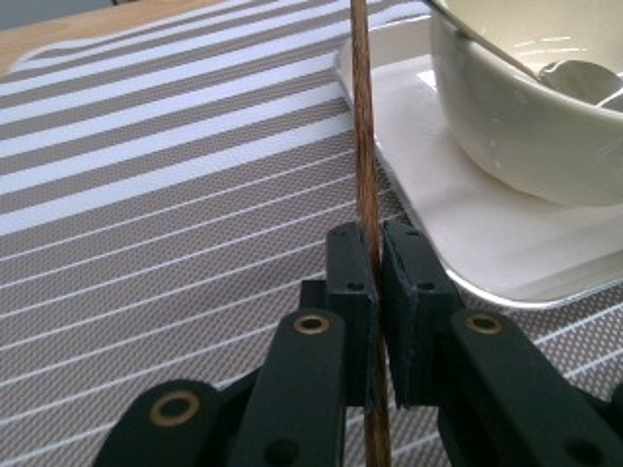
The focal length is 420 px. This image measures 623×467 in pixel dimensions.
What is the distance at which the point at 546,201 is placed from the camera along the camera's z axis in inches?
6.40

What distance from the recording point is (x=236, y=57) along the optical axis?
0.226m

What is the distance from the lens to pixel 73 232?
6.83 inches

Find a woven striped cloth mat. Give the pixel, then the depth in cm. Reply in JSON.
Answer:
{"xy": [156, 224], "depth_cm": 17.3}

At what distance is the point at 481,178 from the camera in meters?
0.171

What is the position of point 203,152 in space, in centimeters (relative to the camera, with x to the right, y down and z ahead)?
(-4.8, -3.6, 19.1)

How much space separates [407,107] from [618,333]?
0.124 m

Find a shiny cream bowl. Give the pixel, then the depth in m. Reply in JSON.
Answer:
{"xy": [586, 125], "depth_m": 0.103}

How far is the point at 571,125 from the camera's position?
106mm

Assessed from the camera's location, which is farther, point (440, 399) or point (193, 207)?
point (193, 207)

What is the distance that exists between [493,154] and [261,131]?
10.4cm

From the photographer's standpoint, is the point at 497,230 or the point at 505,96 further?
the point at 497,230

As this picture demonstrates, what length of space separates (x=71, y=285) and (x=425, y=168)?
0.481ft

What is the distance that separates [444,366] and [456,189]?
114 mm

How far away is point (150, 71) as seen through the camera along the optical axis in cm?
22.5

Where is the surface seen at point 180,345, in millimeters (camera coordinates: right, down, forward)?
(-44, 38, 145)

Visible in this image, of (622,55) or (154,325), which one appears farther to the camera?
(622,55)

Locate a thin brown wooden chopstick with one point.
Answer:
[363,146]

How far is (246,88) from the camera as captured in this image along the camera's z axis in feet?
0.698

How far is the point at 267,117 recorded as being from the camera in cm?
20.0
